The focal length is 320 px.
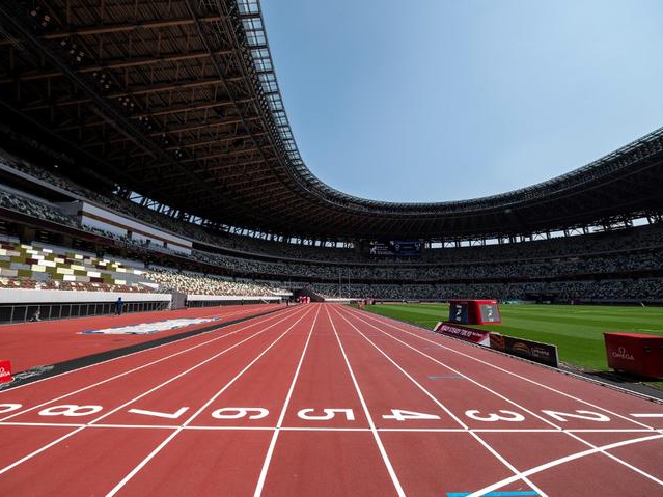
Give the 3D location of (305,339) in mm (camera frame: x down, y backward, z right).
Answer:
(4714, -16258, -1350)

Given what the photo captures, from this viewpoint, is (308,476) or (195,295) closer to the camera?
(308,476)

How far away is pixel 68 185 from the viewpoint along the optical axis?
1353 inches

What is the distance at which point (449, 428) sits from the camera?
5.78 m

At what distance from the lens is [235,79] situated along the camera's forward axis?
78.7ft

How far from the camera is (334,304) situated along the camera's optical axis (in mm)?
63476

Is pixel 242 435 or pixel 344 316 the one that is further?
pixel 344 316

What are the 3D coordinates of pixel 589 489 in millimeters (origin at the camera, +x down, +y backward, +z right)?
(3025, -4019, 3240)

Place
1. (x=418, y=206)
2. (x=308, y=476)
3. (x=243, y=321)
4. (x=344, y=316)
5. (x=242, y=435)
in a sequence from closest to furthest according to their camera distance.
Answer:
1. (x=308, y=476)
2. (x=242, y=435)
3. (x=243, y=321)
4. (x=344, y=316)
5. (x=418, y=206)

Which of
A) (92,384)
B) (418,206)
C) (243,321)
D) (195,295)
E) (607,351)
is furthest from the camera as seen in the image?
(418,206)

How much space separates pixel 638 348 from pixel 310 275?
71559 mm

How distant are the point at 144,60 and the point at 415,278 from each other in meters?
70.2

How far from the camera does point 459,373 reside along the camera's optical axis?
32.2 feet

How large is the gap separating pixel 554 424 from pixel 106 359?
1267 cm

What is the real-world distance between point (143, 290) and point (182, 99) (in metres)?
20.0

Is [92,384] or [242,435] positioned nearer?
[242,435]

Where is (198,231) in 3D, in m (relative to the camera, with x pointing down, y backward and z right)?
(-3.10, -59.61, -25.25)

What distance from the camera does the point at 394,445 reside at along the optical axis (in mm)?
5084

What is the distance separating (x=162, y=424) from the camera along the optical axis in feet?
18.4

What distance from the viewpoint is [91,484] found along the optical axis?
12.8ft

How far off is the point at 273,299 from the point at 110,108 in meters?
46.2

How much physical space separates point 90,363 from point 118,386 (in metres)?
3.19

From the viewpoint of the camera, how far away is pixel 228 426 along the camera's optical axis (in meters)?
5.57
